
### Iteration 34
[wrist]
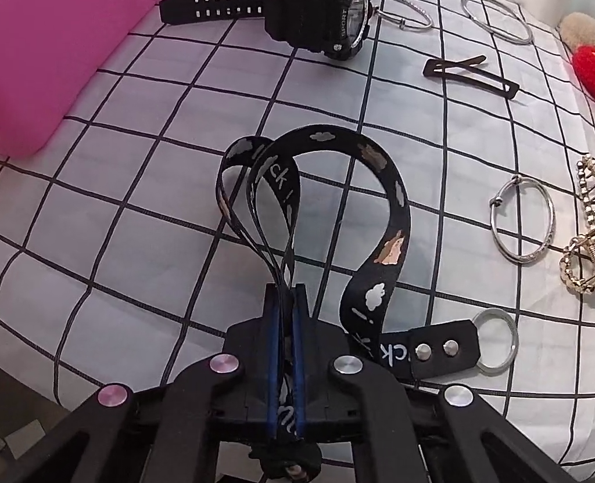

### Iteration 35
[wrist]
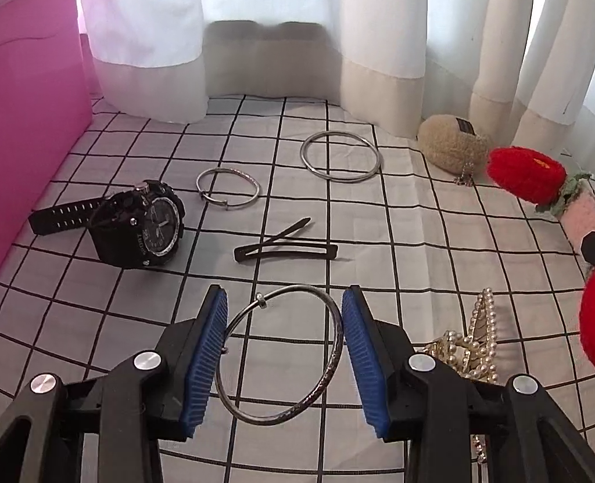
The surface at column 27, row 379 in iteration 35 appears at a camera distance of 7 in.
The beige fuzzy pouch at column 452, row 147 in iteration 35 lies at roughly 11 in from the camera.
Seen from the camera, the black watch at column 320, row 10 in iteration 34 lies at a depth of 6 in.
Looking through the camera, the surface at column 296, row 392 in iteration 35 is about 7 in away.
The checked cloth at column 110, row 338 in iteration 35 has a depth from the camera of 8 in.
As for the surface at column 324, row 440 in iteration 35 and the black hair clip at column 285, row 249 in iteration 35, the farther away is the black hair clip at column 285, row 249 in iteration 35.
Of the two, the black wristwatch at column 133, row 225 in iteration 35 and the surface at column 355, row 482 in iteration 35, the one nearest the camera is the surface at column 355, row 482 in iteration 35.
